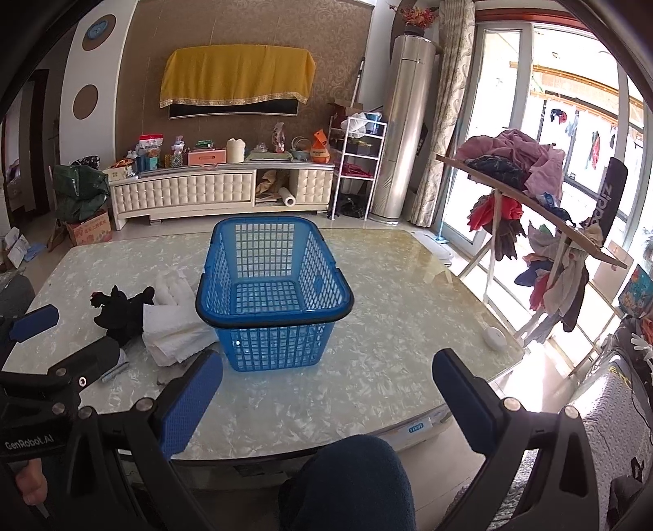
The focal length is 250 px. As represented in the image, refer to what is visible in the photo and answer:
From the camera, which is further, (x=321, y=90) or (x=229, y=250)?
(x=321, y=90)

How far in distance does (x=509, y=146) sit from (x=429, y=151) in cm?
140.4

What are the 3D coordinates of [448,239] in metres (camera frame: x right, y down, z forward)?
(1.027, -0.331, 1.943)

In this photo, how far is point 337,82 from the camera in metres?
1.581

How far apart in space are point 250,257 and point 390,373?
316 mm

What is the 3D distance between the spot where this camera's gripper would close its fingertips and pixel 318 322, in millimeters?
122

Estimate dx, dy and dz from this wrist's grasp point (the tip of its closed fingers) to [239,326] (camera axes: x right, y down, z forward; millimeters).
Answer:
(-87, 10, 99)

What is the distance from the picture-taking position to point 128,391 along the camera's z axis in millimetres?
233

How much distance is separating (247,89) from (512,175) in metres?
1.780

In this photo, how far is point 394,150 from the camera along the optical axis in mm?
1716

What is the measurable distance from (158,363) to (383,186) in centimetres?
194.8

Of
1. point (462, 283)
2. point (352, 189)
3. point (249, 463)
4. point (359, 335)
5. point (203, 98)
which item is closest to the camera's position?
point (249, 463)

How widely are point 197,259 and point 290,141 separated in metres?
1.545

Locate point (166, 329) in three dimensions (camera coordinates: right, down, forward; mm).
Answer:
(-218, 69, 282)

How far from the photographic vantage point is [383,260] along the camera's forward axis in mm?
616

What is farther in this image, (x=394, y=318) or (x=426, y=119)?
(x=426, y=119)

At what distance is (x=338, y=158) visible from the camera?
1671 mm

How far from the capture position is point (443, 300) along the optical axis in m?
0.515

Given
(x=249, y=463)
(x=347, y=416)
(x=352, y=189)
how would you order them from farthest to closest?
(x=352, y=189), (x=347, y=416), (x=249, y=463)

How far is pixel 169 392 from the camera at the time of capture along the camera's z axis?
0.067 m

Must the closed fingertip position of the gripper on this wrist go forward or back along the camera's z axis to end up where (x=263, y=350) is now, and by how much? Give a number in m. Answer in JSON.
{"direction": "forward", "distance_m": 0.154}

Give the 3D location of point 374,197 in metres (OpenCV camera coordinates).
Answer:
(0.385, -0.667, 1.977)

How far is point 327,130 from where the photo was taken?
1.810m

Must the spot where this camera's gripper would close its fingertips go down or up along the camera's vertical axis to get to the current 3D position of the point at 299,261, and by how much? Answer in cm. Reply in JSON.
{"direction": "up", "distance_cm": 6.8}

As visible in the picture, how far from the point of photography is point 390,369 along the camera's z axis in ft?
1.152

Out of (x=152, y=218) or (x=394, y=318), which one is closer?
(x=394, y=318)

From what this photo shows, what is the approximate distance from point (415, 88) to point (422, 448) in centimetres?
215.0
